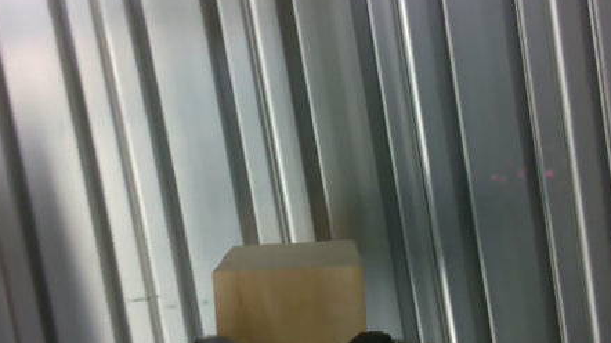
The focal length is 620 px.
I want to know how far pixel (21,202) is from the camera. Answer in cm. 34.6 centimetres.
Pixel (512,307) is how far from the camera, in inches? 13.9 inches.
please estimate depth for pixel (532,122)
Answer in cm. 34.3 centimetres.
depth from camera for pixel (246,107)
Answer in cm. 34.2 centimetres.
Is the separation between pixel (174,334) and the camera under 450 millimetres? Yes.
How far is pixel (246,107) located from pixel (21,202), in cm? 13.5 centimetres.
